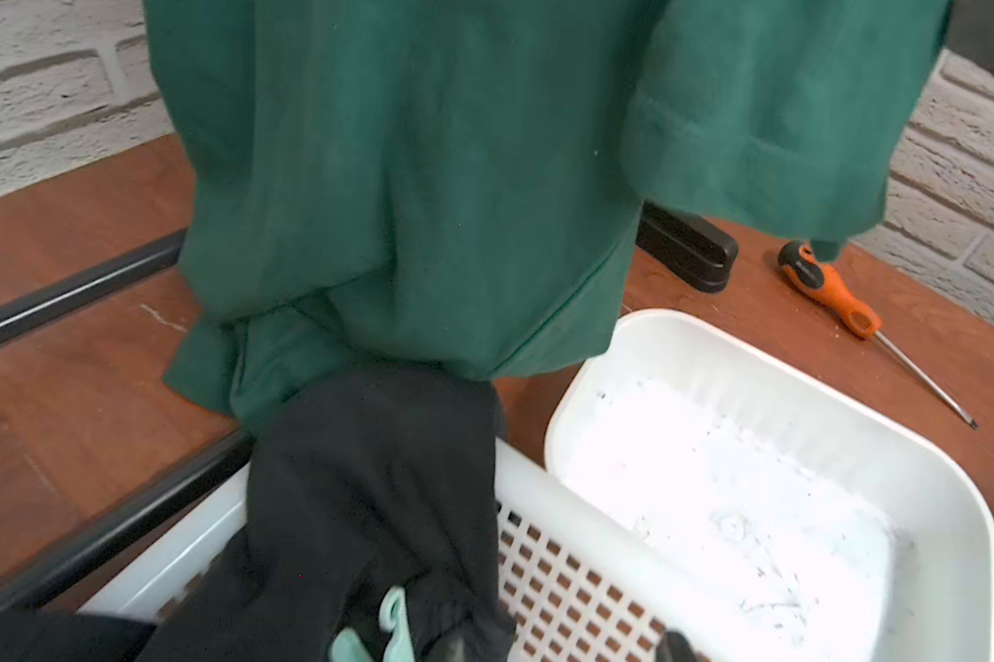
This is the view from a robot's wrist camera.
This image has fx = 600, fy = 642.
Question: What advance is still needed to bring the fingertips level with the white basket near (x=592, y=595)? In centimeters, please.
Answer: 11.8 cm along the approach axis.

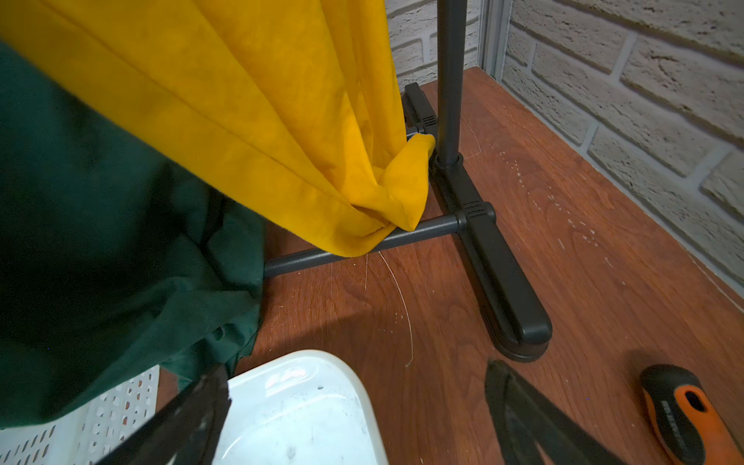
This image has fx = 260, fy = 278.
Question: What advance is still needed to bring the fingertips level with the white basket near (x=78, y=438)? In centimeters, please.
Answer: 3.3 cm along the approach axis.

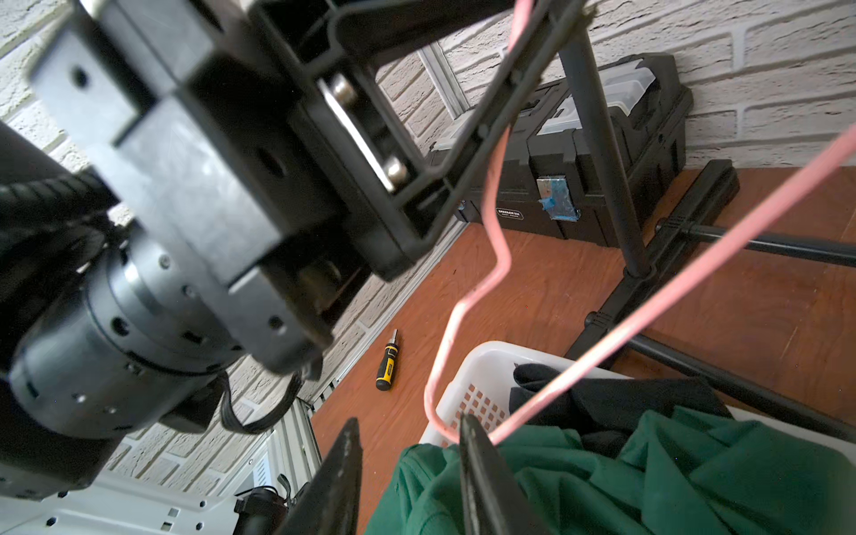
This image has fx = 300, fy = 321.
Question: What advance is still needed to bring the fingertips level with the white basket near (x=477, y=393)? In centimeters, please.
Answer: 18.6 cm along the approach axis.

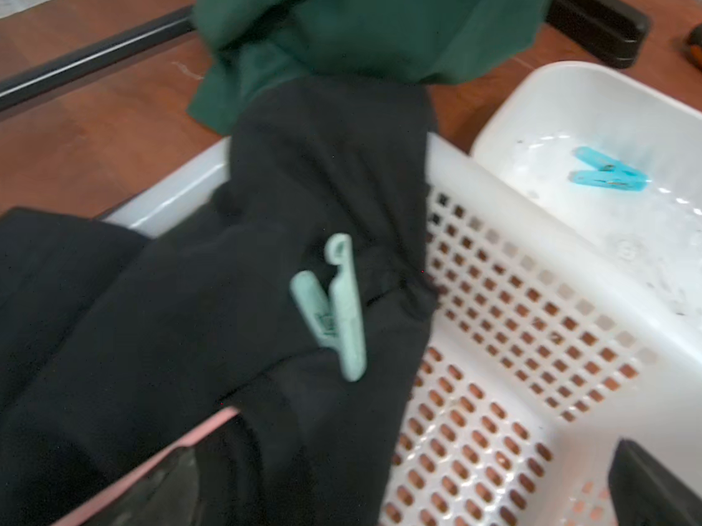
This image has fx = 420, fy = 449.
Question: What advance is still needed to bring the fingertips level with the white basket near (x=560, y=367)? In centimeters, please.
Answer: 10.6 cm along the approach axis.

